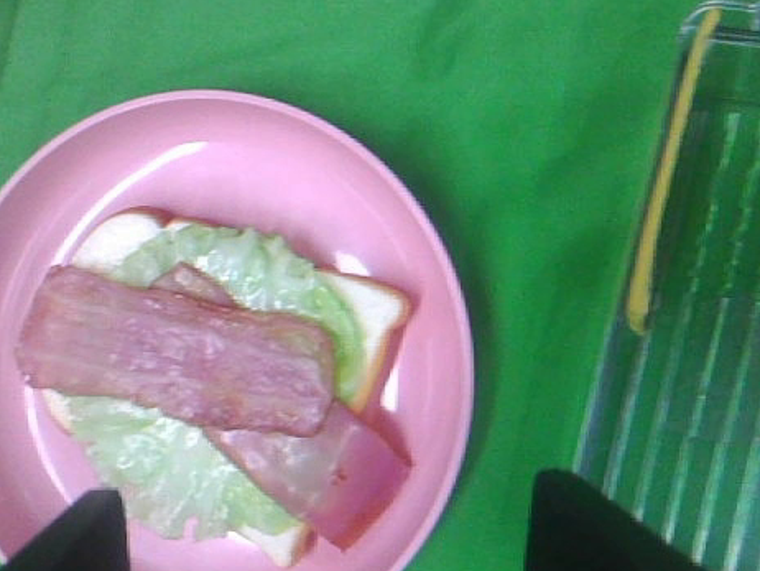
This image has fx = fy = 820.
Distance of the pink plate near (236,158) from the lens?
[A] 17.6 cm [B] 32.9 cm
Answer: B
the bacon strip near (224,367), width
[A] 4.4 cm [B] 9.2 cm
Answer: A
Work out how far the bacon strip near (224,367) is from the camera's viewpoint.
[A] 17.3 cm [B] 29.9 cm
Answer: B
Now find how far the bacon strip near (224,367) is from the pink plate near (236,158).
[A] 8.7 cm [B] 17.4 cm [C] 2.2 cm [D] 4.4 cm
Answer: A
